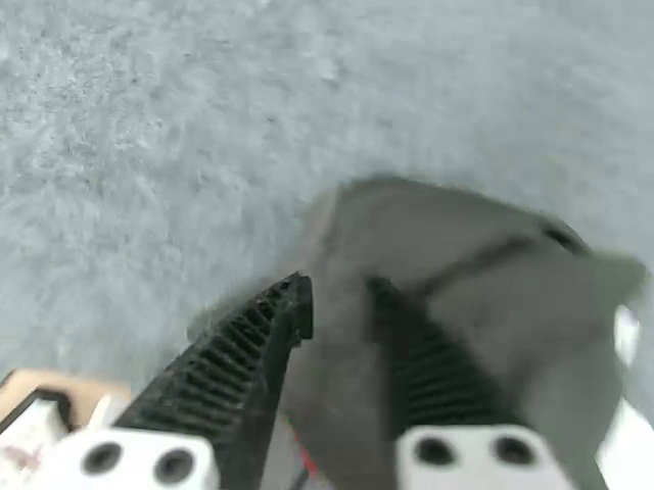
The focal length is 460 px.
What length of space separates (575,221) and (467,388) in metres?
0.223

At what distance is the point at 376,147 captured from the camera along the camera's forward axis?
23.8 cm

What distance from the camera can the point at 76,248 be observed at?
213 millimetres

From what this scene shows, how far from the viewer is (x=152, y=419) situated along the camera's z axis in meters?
0.083

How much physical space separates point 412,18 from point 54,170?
0.598 ft

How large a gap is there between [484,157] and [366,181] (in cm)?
6.8

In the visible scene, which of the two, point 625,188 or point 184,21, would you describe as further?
point 625,188

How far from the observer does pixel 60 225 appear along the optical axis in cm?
21.0

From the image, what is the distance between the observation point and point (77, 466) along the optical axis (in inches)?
2.83

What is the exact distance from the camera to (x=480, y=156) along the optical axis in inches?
9.91

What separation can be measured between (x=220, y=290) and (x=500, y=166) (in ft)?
0.539

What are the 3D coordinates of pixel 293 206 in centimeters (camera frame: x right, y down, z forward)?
(-1.4, -1.6, 23.3)

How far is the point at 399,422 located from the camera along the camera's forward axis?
84 millimetres

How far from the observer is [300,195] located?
233mm

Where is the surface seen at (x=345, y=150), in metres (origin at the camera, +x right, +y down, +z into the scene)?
(0.012, -0.045, 0.235)

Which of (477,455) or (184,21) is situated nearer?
(477,455)

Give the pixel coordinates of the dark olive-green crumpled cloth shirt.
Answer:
(460, 256)

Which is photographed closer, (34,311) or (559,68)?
(34,311)
